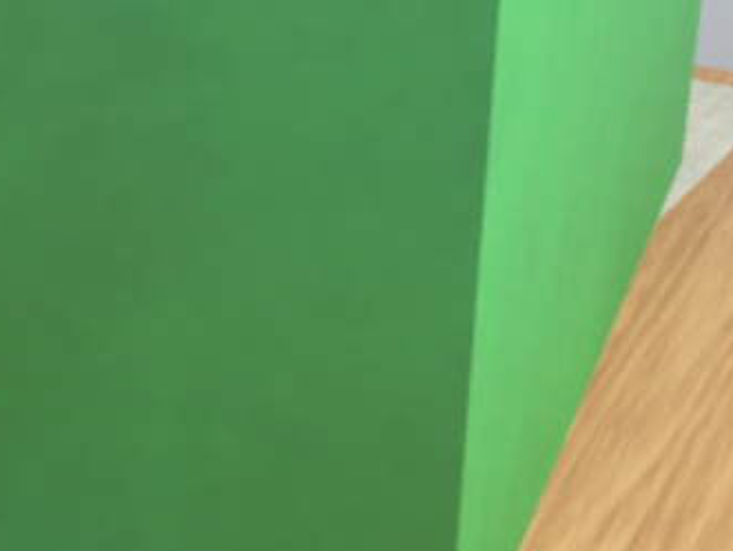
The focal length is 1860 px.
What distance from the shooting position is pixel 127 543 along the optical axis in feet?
1.41

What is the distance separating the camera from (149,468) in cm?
41.9

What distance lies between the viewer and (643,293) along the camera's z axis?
0.65 m

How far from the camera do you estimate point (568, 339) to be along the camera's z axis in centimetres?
52.3

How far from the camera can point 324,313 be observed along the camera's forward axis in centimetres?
39.1
